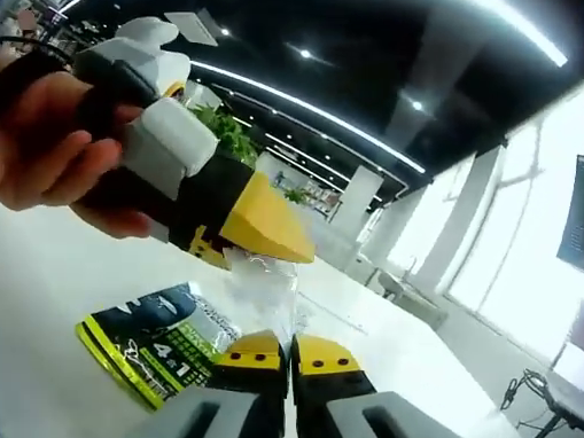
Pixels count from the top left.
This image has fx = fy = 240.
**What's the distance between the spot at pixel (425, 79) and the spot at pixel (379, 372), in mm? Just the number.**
2858

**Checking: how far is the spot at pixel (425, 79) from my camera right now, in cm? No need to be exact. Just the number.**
208

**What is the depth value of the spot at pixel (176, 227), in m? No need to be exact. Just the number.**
0.11

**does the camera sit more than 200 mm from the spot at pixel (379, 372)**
Yep.

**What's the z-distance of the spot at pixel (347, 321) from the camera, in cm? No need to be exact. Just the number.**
48

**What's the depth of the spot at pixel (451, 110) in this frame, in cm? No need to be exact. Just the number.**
223

